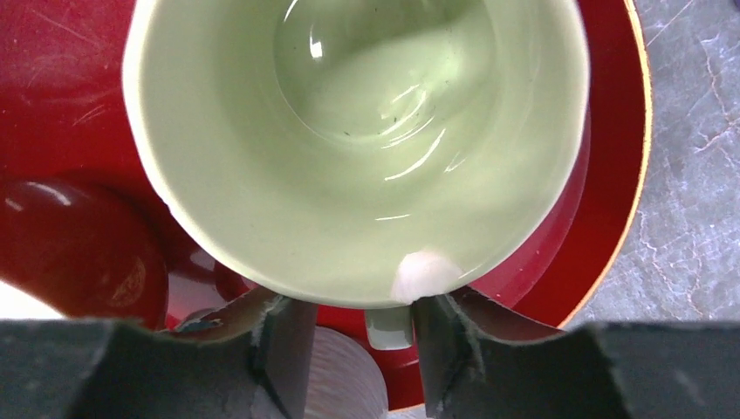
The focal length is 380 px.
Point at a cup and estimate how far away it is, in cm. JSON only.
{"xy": [358, 127], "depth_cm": 14.0}
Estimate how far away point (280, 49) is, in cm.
13.0
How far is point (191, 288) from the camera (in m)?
0.219
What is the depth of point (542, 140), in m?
0.097
